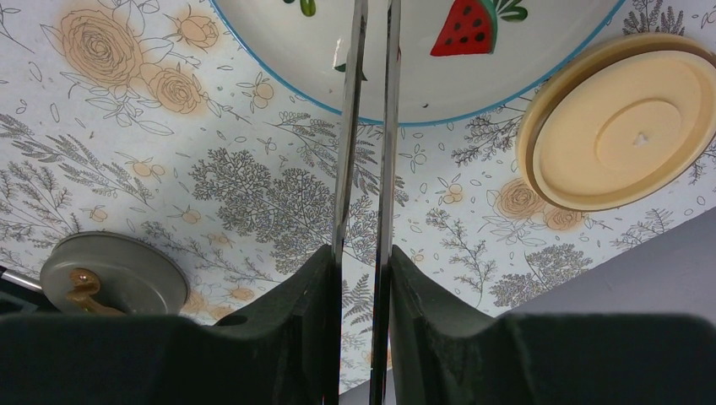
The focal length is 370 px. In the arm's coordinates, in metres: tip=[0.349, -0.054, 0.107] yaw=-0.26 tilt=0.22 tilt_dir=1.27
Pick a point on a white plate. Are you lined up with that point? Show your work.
White plate: pixel (453, 86)
Spot straight below the gripper: (359, 135)
Error right in the image: about 0.053 m
Error up in the image: about 0.036 m
Image right, in the arm's axes = (cos(yaw), sin(yaw)) = (cos(-0.26), sin(-0.26)) = (0.966, -0.257)
Image up, in the arm's axes = (-sin(yaw), cos(yaw)) = (0.257, 0.966)
Move = error right * image right + error up * image up = 0.053 * (0.966, -0.257) + 0.036 * (0.257, 0.966) = (0.060, 0.021) m
Goal = tip + move = (0.349, -0.054) + (0.060, 0.021) = (0.409, -0.033) m
Distance to move = sqrt(0.060^2 + 0.021^2) = 0.064 m
Lined up (within 0.02 m)? 0.064 >= 0.02, so no
